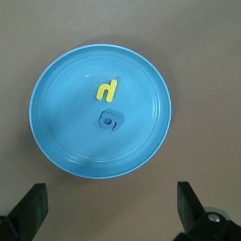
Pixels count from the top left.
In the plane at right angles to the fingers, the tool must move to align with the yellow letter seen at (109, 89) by 13mm left and 63mm up.
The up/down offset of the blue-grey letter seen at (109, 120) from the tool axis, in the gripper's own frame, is 17mm up.
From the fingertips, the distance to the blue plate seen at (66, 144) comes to 185mm.
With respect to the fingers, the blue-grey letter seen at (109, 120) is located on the left.
